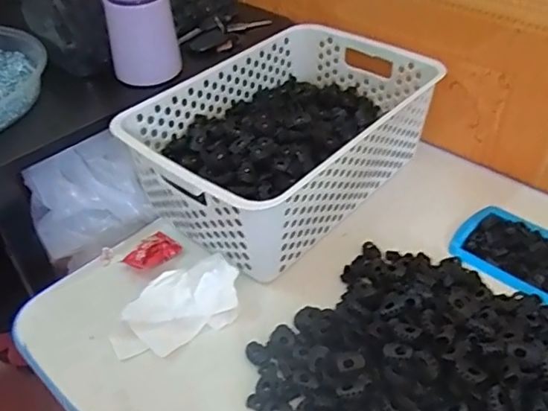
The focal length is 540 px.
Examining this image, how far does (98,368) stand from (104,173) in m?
0.22

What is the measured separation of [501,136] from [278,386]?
37.9 centimetres

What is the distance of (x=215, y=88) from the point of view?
24.06 inches

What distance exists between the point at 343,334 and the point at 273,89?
1.152ft

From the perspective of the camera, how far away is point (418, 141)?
647mm

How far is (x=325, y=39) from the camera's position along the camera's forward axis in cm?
67.7

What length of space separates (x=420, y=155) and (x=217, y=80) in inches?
10.00

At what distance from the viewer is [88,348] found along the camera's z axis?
1.530ft

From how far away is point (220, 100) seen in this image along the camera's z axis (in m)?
0.62

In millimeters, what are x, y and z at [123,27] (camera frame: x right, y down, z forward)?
(-161, -190, 579)

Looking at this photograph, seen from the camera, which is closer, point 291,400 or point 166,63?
point 291,400

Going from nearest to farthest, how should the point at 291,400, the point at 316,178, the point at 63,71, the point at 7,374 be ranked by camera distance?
the point at 291,400 → the point at 316,178 → the point at 63,71 → the point at 7,374

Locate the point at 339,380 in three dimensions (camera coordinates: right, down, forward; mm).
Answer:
(49, 130, 401)

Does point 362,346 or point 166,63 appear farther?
point 166,63

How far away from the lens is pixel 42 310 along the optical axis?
0.50 m

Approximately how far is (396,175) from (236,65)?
0.22 metres

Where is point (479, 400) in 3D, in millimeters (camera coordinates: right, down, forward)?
(138, 131, 364)

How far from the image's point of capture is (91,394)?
0.44 m

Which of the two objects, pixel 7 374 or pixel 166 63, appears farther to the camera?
pixel 7 374

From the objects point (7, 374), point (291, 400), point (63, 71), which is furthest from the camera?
point (7, 374)

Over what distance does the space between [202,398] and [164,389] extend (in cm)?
3.4

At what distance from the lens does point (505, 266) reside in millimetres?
513

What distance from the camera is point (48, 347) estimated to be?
47.1 cm
